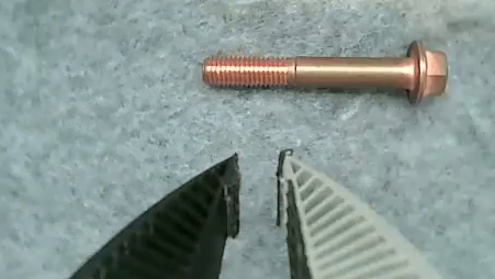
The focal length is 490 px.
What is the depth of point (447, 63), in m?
0.150
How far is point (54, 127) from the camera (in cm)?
17.2
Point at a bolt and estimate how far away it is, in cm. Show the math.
Pixel: (324, 71)
Edges: (202, 71), (447, 71)
Span in pixels = 447 - 202 = 245 px
Physical span ~ 7.6 cm
Depth = focal length * physical span / span in pixels = 490 * 7.6 / 245 = 15.2 cm
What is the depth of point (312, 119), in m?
0.168
